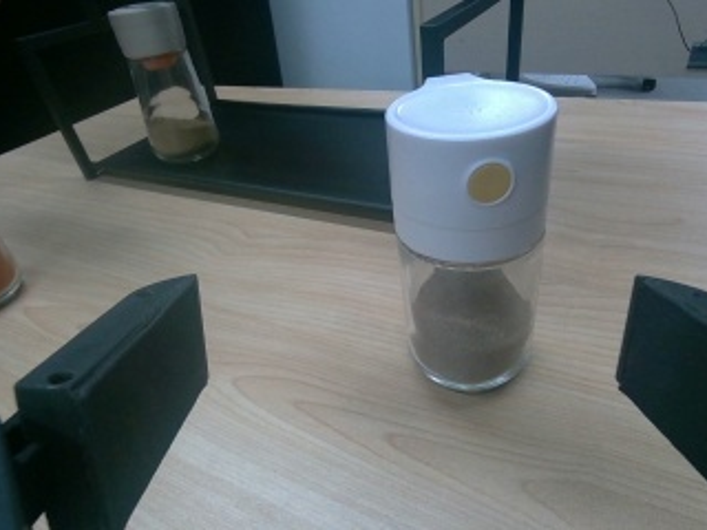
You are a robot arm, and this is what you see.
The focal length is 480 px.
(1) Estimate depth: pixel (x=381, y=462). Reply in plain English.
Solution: From the look of it, pixel (x=381, y=462) is 22.7 cm from the camera.
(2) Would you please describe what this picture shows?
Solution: A clear jar of powder with a white lid stands on a wood-grain table between two dark gripper fingers, with another jar on a dark rack behind it.
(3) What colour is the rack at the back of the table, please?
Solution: Dark grey or black
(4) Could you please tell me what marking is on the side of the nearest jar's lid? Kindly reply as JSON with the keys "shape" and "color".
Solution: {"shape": "circle", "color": "yellowish tan"}
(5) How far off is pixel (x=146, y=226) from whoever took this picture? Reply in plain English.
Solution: Relative to the camera, pixel (x=146, y=226) sits at a depth of 44.8 cm.
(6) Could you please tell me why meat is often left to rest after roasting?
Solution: Resting helps the meat keep more of its juices when it is cut.
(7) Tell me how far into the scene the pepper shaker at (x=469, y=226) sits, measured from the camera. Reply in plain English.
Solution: The depth at the pepper shaker at (x=469, y=226) is 18.7 cm.
